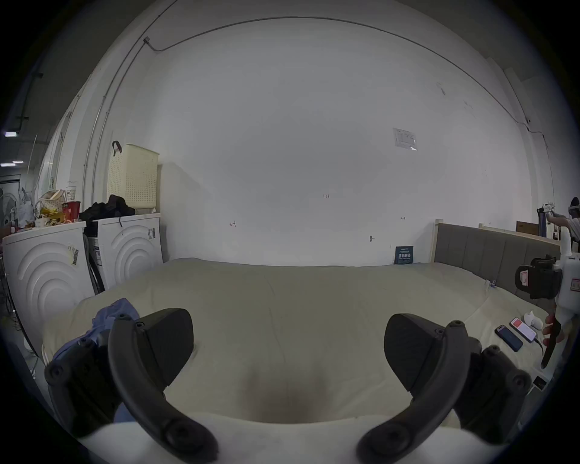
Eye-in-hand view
Q: What distance separates the spot at (180, 176) from the camera? [cm] Format: JSON
A: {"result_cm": 112.8}
Q: Is the separation between the spot at (423, 222) and the camera under 50 cm? Format: JSON
A: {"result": false}
Q: how far apart the spot at (165, 219) and the spot at (243, 156)
[cm] Format: JSON
A: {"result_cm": 82.8}
Q: How far do you reckon the spot at (180, 176) is from the spot at (339, 216)? [cm] Format: JSON
A: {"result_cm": 124.7}
